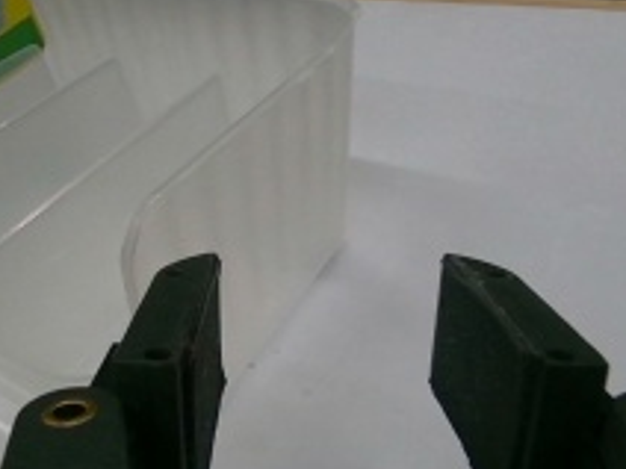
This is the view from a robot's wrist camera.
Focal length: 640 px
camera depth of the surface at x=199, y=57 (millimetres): 259
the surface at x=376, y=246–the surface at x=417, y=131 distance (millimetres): 84
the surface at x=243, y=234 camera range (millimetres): 185
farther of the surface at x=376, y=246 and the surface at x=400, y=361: surface at x=376, y=246
